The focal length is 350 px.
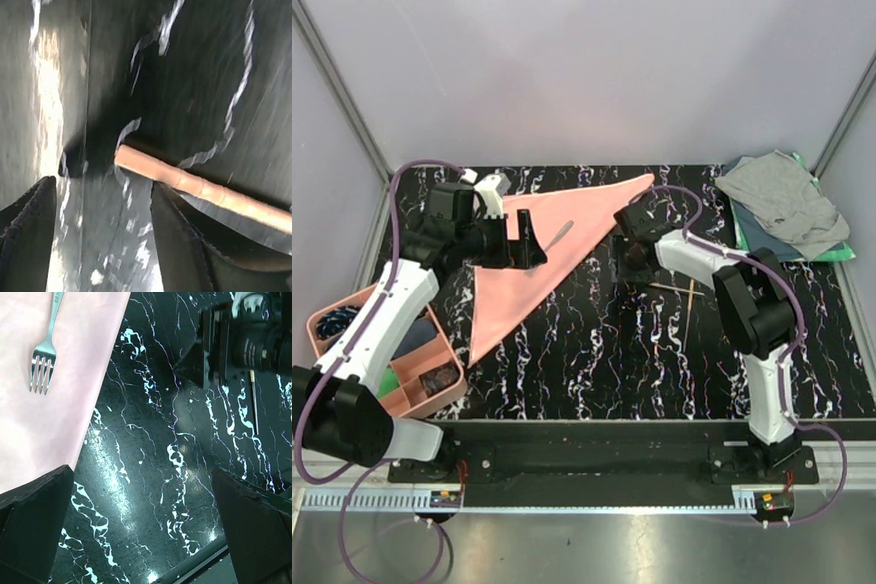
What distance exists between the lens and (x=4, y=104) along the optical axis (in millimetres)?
143

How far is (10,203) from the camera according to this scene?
0.536 ft

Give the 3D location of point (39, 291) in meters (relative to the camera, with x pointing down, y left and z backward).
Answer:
(0.049, 0.035, -0.112)

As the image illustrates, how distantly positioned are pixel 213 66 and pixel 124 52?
3.3cm

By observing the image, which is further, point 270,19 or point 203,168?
point 203,168

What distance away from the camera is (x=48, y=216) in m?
0.128

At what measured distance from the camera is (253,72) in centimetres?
13.1

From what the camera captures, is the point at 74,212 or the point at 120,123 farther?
the point at 74,212

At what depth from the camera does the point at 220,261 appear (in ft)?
0.228

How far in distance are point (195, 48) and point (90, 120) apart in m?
0.050

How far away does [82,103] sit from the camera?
140mm

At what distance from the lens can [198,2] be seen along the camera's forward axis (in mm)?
122

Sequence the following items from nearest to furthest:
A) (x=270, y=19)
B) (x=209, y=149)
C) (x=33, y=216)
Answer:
(x=33, y=216) → (x=270, y=19) → (x=209, y=149)

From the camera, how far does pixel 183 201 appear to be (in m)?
0.120

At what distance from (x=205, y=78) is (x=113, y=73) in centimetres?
3.5

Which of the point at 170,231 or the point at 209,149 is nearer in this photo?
the point at 170,231

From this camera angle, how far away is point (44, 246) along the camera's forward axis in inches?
4.73

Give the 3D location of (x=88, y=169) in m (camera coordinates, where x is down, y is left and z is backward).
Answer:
(0.011, 0.026, -0.152)

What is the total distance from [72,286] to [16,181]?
0.066 meters

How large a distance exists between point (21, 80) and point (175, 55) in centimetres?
6.2

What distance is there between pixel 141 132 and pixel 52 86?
0.134 ft

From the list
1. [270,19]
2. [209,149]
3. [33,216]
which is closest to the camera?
[33,216]

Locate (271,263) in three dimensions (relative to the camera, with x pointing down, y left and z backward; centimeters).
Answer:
(2.2, -2.3, -6.9)
